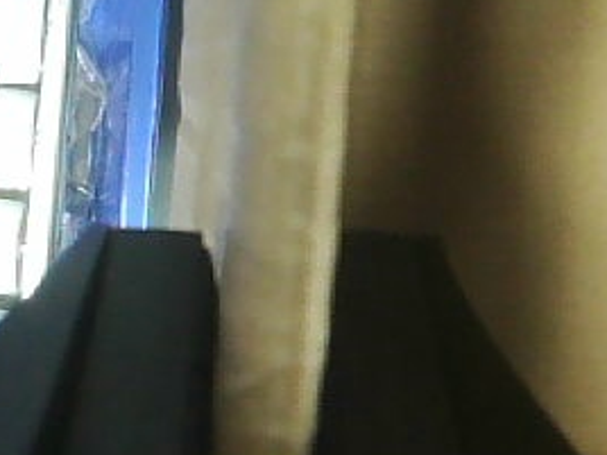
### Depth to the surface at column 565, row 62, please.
322 millimeters

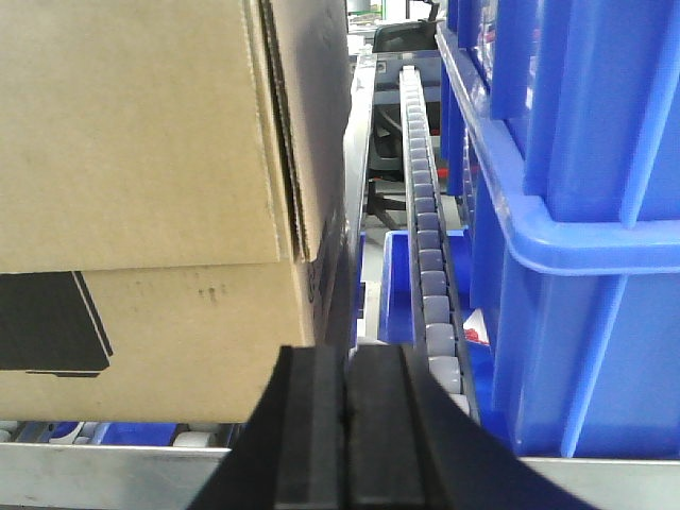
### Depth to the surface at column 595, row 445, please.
302 millimeters

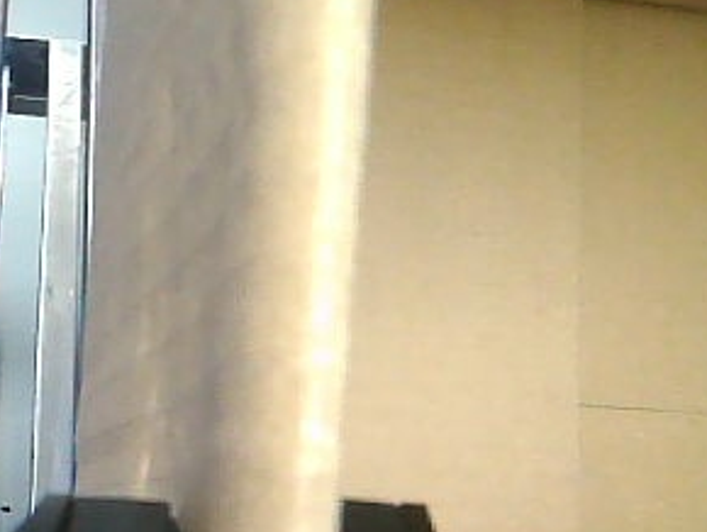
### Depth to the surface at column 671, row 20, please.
398 millimeters

